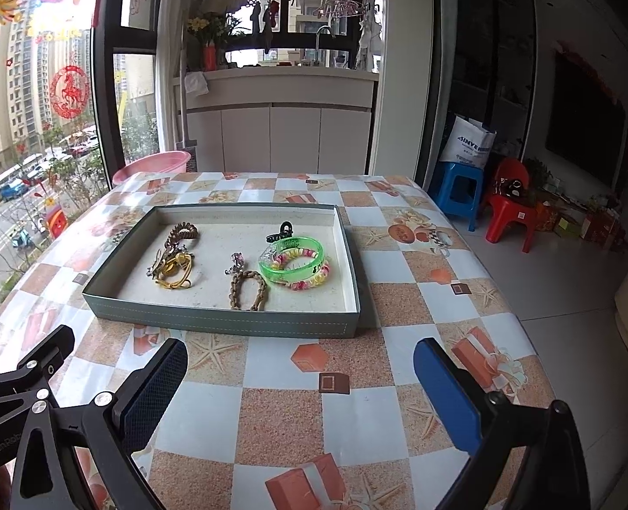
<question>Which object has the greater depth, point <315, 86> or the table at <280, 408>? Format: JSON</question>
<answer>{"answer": "point <315, 86>"}</answer>
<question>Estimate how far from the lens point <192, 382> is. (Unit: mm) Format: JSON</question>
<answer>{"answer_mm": 191}</answer>
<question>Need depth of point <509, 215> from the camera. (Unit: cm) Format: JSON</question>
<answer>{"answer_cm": 141.2}</answer>
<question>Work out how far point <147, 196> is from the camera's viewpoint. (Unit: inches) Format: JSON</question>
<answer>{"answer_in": 18.5}</answer>
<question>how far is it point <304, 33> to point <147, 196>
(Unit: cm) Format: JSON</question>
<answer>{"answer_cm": 177.5}</answer>
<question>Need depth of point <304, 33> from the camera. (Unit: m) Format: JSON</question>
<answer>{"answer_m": 1.439}</answer>
